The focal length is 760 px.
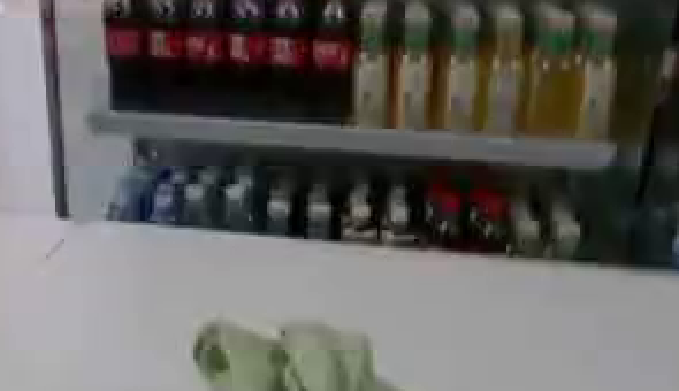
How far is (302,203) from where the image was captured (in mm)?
1443

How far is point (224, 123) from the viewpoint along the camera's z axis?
4.247 feet

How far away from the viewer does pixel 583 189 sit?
1455mm

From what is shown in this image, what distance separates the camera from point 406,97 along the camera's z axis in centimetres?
131.0

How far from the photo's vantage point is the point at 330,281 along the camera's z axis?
22.01 inches

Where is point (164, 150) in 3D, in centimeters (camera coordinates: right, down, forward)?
(-37.5, -9.4, 161.1)

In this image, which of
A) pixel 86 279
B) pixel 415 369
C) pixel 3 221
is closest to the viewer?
pixel 415 369

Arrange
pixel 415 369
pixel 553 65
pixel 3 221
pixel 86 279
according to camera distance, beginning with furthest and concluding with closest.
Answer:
pixel 553 65
pixel 3 221
pixel 86 279
pixel 415 369

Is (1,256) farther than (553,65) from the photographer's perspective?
No

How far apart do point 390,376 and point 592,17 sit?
39.80 inches

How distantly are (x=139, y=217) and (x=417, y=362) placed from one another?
1.015 meters

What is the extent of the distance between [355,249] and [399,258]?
0.118 ft

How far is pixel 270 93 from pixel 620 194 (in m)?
0.605

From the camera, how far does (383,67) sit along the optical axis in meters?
1.305

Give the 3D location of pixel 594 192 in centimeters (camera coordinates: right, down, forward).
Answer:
(44.8, -0.2, 139.6)

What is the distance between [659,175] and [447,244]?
0.353 metres

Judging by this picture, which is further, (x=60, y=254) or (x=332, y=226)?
(x=332, y=226)

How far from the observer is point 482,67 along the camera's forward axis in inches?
51.47

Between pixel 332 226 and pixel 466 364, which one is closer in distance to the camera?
pixel 466 364

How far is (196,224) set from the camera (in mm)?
1372

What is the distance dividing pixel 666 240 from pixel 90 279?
39.42 inches

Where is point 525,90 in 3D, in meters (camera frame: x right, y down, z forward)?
(0.305, -0.170, 1.317)

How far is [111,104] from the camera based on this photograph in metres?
1.338
